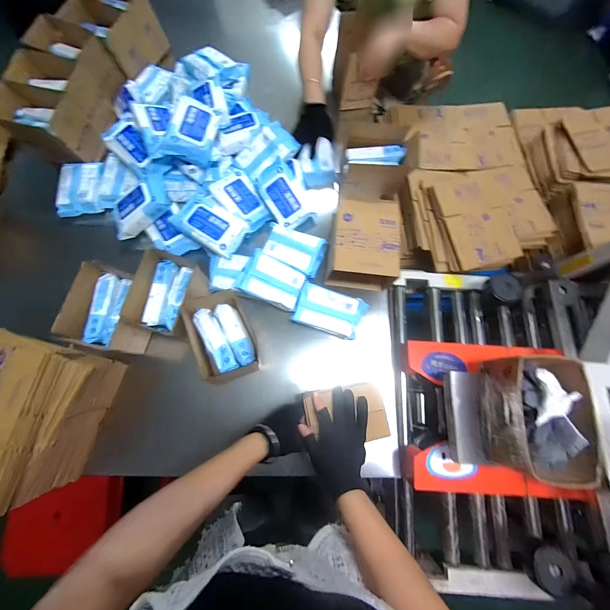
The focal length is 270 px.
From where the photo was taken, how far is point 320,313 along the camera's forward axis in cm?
64.9

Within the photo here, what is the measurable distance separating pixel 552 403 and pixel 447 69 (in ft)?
5.056

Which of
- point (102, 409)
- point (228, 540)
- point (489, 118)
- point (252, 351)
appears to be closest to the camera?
point (228, 540)

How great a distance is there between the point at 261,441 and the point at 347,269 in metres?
0.390

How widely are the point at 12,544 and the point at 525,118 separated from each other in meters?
2.205

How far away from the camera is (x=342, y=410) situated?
0.528m

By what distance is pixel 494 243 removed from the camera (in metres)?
0.761

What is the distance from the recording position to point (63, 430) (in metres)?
0.523

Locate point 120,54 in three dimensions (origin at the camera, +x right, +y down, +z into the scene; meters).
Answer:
(-0.559, -0.759, 0.819)

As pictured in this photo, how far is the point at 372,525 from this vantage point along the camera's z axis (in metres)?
0.397

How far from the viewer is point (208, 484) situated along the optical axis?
0.371 m

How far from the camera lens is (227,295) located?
59.9 cm

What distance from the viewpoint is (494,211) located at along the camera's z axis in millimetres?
774

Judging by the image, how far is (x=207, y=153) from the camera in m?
0.704

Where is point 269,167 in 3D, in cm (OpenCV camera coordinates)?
(-9.6, -36.8, 72.5)

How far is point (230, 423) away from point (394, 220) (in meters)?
0.638

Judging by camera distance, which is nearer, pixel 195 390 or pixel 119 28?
pixel 195 390

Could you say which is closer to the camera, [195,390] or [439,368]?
[439,368]

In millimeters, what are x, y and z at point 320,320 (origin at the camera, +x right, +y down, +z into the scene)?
(37, 38, 648)

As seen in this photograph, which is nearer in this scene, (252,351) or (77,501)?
(252,351)

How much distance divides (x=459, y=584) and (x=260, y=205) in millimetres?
994

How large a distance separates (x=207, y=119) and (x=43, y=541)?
132.0 cm

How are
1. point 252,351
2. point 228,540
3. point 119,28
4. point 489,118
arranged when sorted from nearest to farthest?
1. point 228,540
2. point 252,351
3. point 119,28
4. point 489,118
